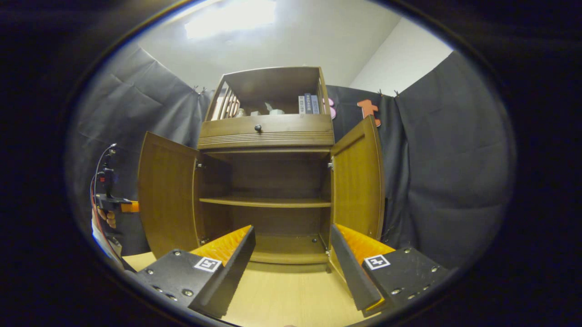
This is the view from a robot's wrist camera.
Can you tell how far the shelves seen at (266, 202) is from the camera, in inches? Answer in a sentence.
From where the picture was taken, the shelves seen at (266, 202) are about 22.4 inches away.

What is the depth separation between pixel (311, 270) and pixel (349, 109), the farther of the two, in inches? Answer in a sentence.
The depth of pixel (349, 109) exceeds that of pixel (311, 270) by 19.8 inches.

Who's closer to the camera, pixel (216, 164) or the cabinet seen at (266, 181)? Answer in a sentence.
Of pixel (216, 164) and the cabinet seen at (266, 181), the one in front from the camera's view is pixel (216, 164).

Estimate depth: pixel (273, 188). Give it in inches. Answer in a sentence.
The photo places pixel (273, 188) at a depth of 33.9 inches.

